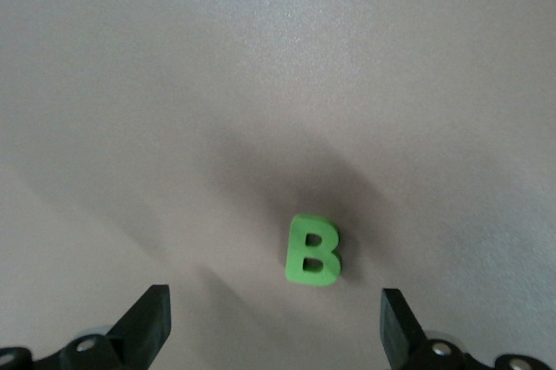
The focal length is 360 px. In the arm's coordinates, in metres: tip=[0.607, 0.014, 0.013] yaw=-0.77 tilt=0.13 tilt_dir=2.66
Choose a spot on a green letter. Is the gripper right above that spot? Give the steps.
Green letter: pixel (312, 265)
Spot straight below the gripper: (281, 289)
Error right in the image ≈ 0.015 m
Error up in the image ≈ 0.015 m
Image right, in the arm's axes = (cos(yaw), sin(yaw)) = (cos(-0.77), sin(-0.77)) = (0.718, -0.696)
Image up, in the arm's axes = (-sin(yaw), cos(yaw)) = (0.696, 0.718)
Move = error right × image right + error up × image up = 0.015 × (0.718, -0.696) + 0.015 × (0.696, 0.718) = (0.021, 0.000) m
Target = tip + move = (0.607, 0.014) + (0.021, 0.000) = (0.628, 0.014) m
Length of the move = √(0.021² + 0.000²) = 0.021 m
Lined up (within 0.02 m)? 0.021 ≥ 0.02, so no
